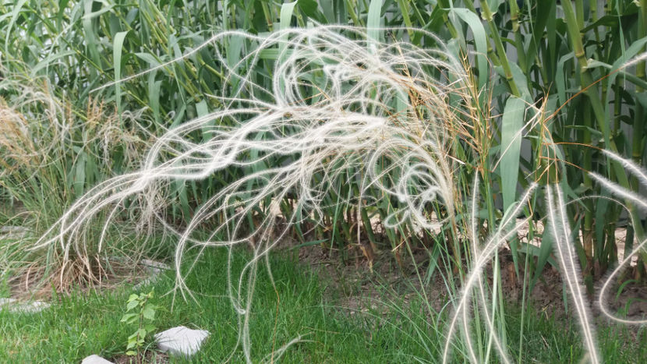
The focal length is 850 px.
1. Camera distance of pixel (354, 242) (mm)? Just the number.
2517
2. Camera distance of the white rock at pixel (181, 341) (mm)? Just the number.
1993
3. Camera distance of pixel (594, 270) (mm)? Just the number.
2066
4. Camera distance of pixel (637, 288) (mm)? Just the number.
2084
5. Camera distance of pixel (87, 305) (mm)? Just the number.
2257
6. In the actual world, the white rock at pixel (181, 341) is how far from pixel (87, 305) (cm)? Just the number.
39.6
